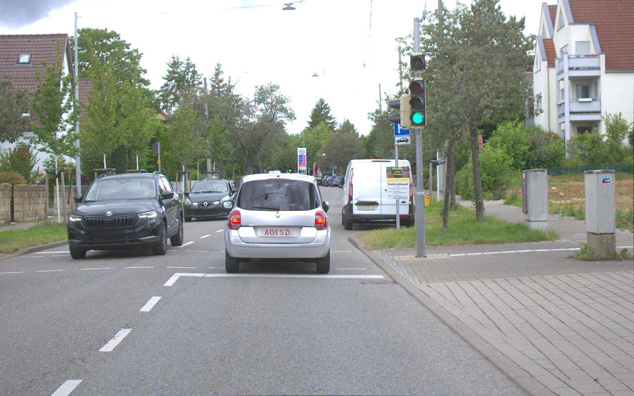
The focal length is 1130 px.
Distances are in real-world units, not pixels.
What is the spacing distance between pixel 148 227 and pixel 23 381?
1280 centimetres

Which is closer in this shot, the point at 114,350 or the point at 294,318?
the point at 114,350

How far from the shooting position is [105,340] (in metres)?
10.8

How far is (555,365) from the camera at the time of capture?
9.31 meters

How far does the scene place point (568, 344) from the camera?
33.9 feet

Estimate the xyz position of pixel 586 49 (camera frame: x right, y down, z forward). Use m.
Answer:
(17.39, -9.19, 72.34)

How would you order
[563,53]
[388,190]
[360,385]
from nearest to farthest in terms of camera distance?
[360,385]
[388,190]
[563,53]

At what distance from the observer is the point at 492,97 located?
1019 inches

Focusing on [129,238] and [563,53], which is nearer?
[129,238]

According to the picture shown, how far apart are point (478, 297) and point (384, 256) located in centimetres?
762

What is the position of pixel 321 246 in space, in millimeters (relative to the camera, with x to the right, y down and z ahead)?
(96, 782, 16946)

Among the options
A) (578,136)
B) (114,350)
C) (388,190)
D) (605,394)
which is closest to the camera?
(605,394)

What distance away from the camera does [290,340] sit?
10876mm

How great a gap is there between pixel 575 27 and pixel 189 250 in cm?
5549

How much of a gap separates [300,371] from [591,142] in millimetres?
54892

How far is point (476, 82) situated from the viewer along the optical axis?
26.0 metres

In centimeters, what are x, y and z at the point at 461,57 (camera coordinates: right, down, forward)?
(382, -352, 2948)

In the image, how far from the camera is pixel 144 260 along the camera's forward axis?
2090 cm

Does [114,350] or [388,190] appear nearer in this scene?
[114,350]

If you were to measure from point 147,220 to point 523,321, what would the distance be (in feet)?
35.4

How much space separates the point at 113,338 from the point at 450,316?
3.82 m

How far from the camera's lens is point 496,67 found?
26061 millimetres

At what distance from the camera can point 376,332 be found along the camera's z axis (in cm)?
1153
